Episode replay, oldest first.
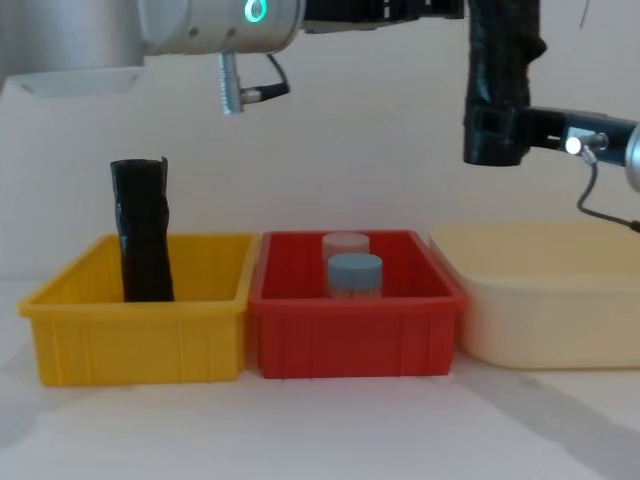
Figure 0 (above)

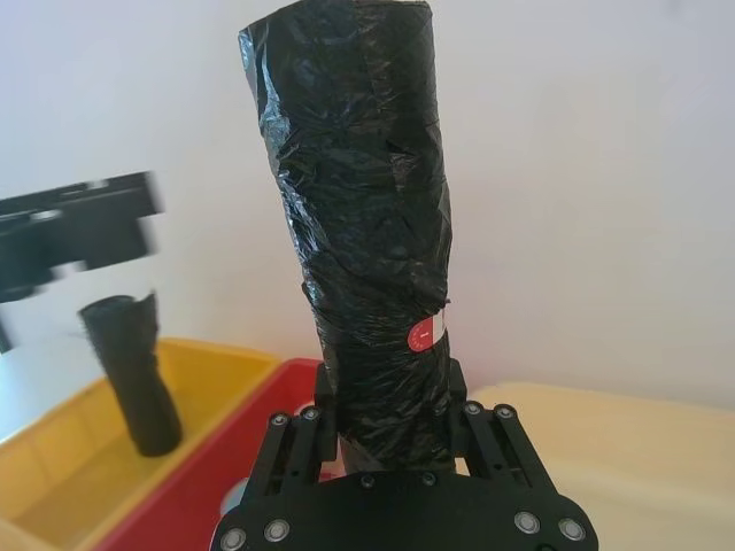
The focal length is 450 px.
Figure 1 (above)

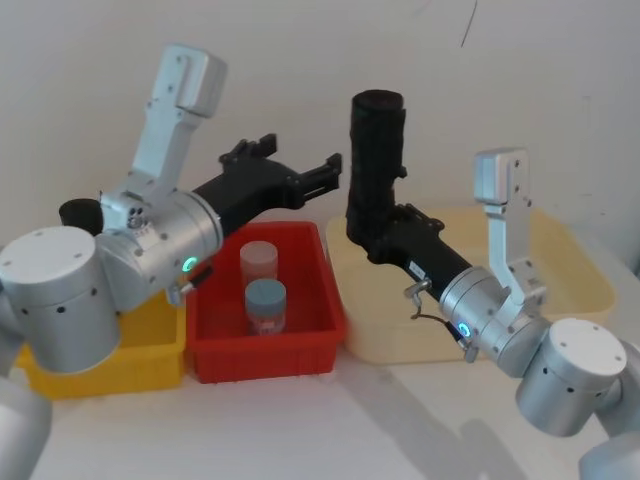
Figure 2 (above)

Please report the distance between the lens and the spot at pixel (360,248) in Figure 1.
About 12.0 centimetres.
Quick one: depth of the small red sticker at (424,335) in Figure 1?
About 13.9 centimetres.
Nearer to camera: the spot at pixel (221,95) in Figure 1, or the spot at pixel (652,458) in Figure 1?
The spot at pixel (652,458) in Figure 1.
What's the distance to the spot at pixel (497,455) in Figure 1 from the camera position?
About 13.3 centimetres.
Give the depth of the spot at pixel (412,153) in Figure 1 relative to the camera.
About 11.2 centimetres.
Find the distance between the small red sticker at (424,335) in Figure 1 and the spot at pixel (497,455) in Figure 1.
About 4.1 centimetres.
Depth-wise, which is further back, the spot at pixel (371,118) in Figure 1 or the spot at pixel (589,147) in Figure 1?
The spot at pixel (589,147) in Figure 1.
